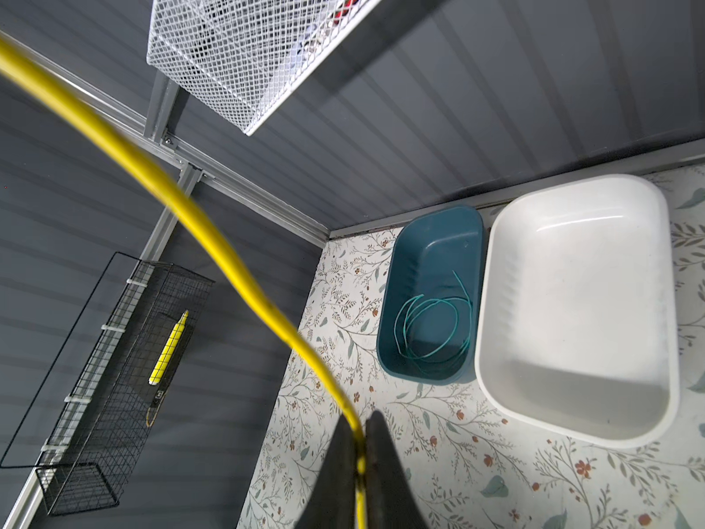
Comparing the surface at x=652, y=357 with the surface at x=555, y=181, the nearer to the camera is the surface at x=652, y=357.
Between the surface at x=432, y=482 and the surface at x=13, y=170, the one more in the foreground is the surface at x=432, y=482.
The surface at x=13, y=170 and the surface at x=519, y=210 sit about 83.4 cm from each other.
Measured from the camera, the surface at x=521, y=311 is 37.5 cm away.
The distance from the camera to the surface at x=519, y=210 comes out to 37.3 cm.
